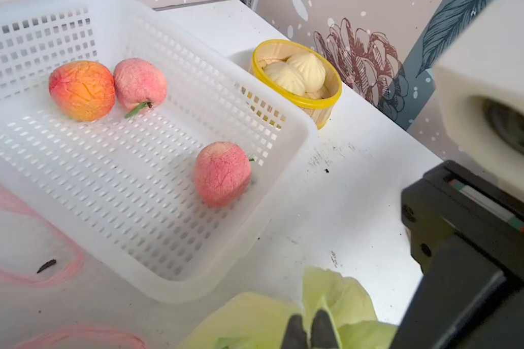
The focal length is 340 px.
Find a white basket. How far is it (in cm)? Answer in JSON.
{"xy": [103, 176], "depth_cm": 38.5}
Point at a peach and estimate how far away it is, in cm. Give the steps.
Location: (79, 83)
Edges: (82, 61), (82, 120)
Apparent size = 120 − 61 = 59 px
True size ≈ 6.5 cm
Depth = focal length × true size ÷ apparent size = 340 × 6.5 ÷ 59 = 37.5 cm
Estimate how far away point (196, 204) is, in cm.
40.4
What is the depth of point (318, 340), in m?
0.082
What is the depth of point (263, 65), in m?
0.588
